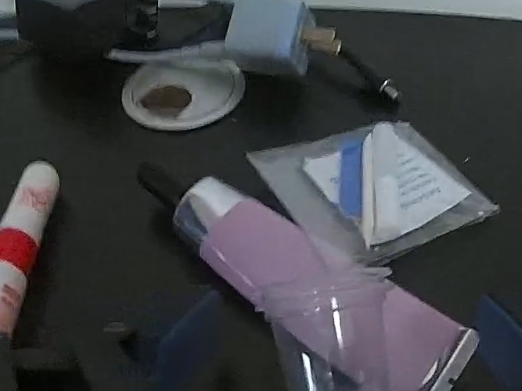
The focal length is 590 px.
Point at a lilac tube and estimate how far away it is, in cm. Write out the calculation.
Location: (262, 249)
Opposite edges: (180, 200), (449, 388)
Span in the image = sqrt((449 - 180)^2 + (388 - 200)^2) = 328 px
Physical span ≈ 10.4 cm
Distance = focal length * physical span / span in the image = 590 * 10.4 / 328 = 18.7 cm
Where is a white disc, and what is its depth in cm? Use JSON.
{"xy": [180, 97], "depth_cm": 25.7}
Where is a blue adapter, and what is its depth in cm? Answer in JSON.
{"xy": [271, 33], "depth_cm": 24.8}
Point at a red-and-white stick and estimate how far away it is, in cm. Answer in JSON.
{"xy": [9, 252], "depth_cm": 17.1}
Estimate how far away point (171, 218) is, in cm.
20.9
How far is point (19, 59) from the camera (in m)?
0.280
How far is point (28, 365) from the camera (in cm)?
7.8
